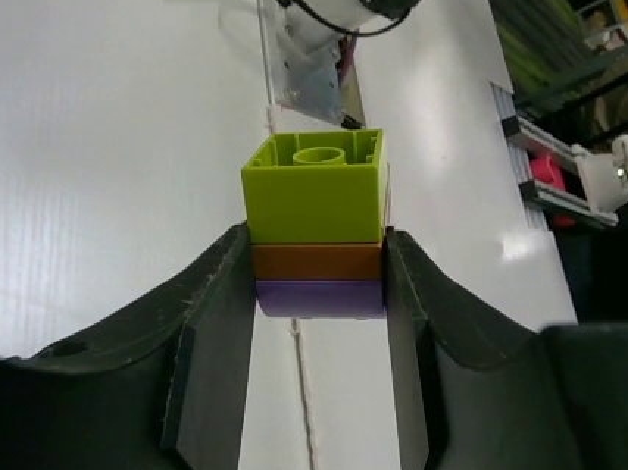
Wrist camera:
Q: Find the true width of the green brick near x=314, y=185. Reply in plain English.
A: 34 mm, roughly.
